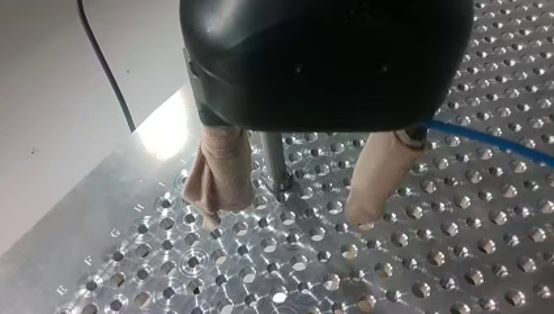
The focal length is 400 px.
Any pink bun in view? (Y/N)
N
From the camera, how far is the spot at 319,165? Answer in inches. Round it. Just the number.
10
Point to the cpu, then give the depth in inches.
not in the image
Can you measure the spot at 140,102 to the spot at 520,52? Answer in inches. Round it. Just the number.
47
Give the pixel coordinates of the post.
273,160
